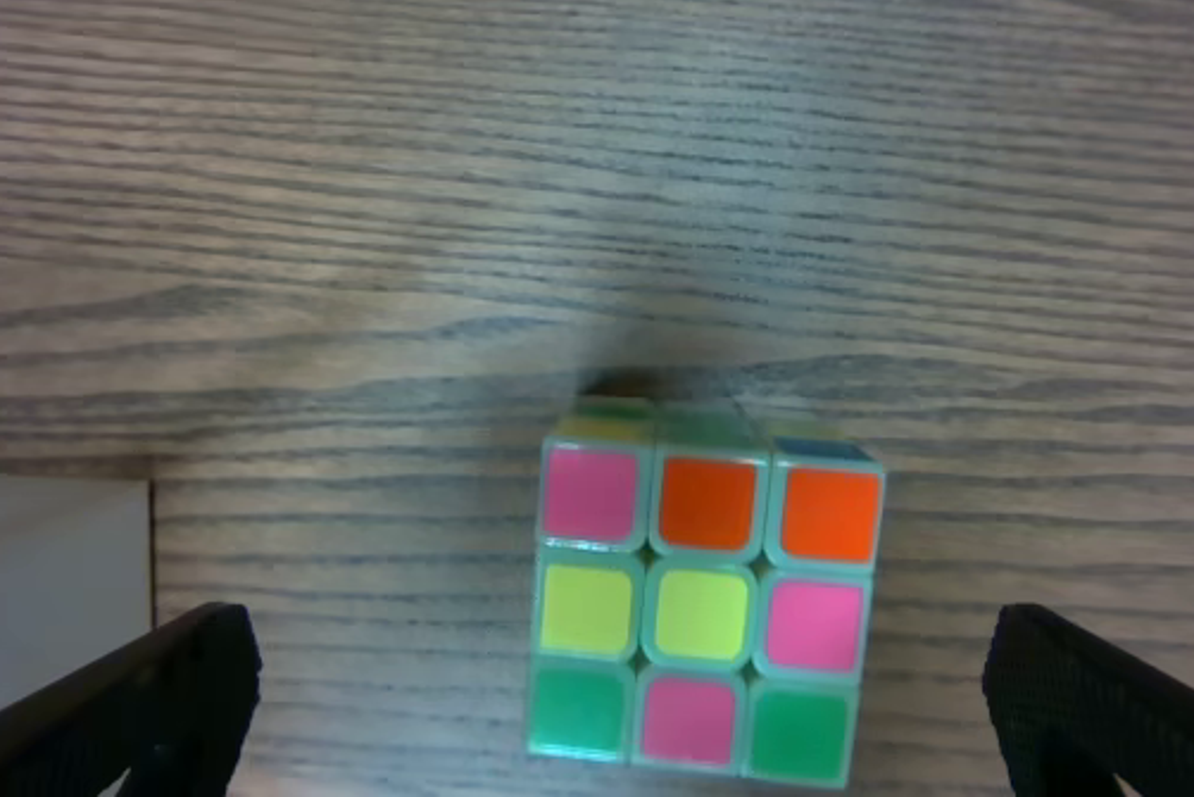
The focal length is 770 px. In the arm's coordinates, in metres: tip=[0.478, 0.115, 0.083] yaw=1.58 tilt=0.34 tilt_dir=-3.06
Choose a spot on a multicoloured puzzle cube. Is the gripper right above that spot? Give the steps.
Multicoloured puzzle cube: at (707, 512)
Spot straight below the gripper: (614, 562)
Offset right in the image ≈ 0.015 m
Offset up in the image ≈ 0.009 m
Image right, in the arm's axes = (cos(yaw), sin(yaw)) = (cos(1.58), sin(1.58)) = (-0.009, 1.000)
Image up, in the arm's axes = (-sin(yaw), cos(yaw)) = (-1.000, -0.009)
Move = offset right * image right + offset up * image up = 0.015 * (-0.009, 1.000) + 0.009 * (-1.000, -0.009) = (-0.009, 0.015) m
Goal = tip + move = (0.478, 0.115) + (-0.009, 0.015) = (0.469, 0.130) m
Distance to move = sqrt((-0.009)^2 + 0.015^2) = 0.017 m
Lined up (within 0.02 m)? 0.017 < 0.02, so yes
